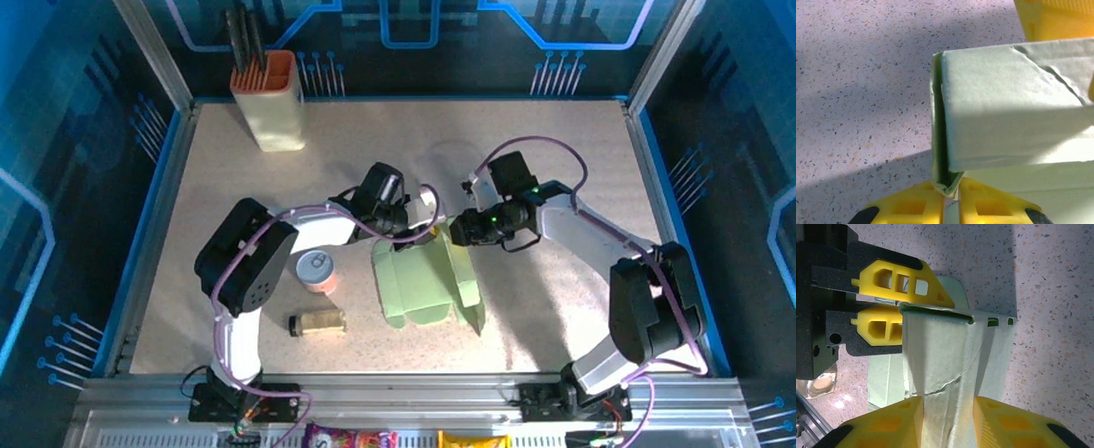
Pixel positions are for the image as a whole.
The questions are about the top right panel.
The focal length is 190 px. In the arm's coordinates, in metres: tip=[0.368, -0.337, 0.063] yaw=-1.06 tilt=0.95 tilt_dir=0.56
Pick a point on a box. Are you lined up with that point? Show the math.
Box: at (1007, 108)
Where the gripper would land if lowered vertically: (951, 188)
Offset right in the picture ≈ 0.019 m
Offset up in the picture ≈ 0.014 m
Picture right, in the arm's axes = (cos(yaw), sin(yaw)) = (cos(-1.06), sin(-1.06)) = (0.489, -0.872)
Picture up, in the arm's axes = (-sin(yaw), cos(yaw)) = (0.872, 0.489)
Move = offset right × picture right + offset up × picture up = 0.019 × (0.489, -0.872) + 0.014 × (0.872, 0.489) = (0.021, -0.010) m
Goal = tip + move = (0.368, -0.337) + (0.021, -0.010) = (0.389, -0.347) m
Distance to move = √(0.021² + (-0.010)²) = 0.023 m
Lined up (within 0.02 m)? 0.023 ≥ 0.02, so no
